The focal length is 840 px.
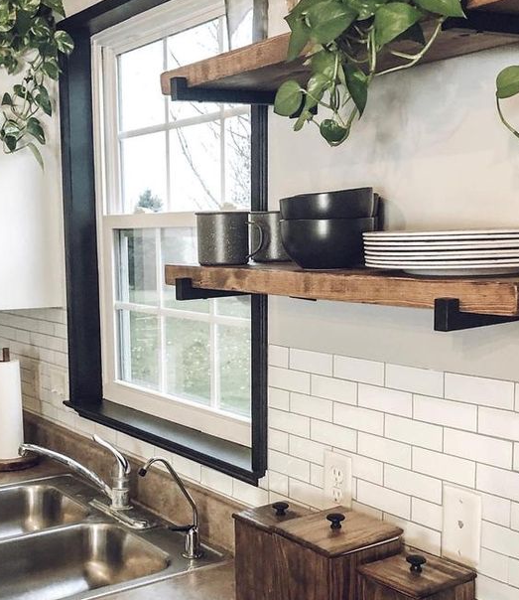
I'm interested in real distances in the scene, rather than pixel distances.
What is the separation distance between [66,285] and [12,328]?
1.78 feet

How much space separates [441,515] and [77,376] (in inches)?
59.4

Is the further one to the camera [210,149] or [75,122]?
[75,122]

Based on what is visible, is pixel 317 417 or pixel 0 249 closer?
pixel 317 417

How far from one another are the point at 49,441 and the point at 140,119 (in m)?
1.10

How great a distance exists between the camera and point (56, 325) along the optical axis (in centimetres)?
277

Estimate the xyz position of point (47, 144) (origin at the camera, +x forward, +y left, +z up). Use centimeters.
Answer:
(269, 69, 50)

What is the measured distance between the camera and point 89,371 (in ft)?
8.75

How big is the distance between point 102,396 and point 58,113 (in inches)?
35.9

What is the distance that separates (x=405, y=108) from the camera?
1.45 m

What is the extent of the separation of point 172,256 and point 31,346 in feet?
2.76

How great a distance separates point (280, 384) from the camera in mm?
1768

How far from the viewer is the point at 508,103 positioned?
4.17 feet

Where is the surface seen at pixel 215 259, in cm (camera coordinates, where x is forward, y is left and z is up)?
(151, 8, 7)

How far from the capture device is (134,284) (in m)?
2.57

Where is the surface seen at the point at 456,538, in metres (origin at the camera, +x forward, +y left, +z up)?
(1.40, -0.33, -0.39)

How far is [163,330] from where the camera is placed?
2.45 m

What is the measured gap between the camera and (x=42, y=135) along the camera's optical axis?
2620 mm

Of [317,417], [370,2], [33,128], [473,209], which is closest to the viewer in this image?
[370,2]

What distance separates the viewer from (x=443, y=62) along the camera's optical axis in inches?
54.0

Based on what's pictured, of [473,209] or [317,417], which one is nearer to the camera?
[473,209]

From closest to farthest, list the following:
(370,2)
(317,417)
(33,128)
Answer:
(370,2)
(317,417)
(33,128)

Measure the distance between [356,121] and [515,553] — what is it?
794 mm
